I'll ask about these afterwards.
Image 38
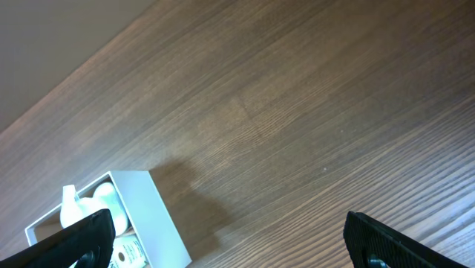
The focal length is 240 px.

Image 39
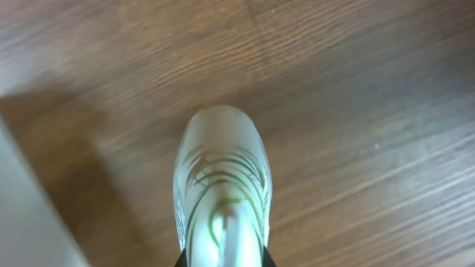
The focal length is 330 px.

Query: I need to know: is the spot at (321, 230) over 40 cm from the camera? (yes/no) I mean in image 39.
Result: No
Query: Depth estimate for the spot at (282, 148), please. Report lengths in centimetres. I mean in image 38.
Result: 41.2 cm
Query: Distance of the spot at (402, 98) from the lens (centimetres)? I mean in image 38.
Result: 38.0 cm
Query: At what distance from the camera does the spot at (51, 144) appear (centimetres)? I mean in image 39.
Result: 27.0 cm
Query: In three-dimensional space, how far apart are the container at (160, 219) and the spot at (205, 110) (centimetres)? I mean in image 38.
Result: 20.8 cm
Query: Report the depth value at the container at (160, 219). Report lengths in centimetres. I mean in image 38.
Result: 40.9 cm
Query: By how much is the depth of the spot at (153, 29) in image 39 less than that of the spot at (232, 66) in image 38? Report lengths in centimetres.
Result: 20.2 cm
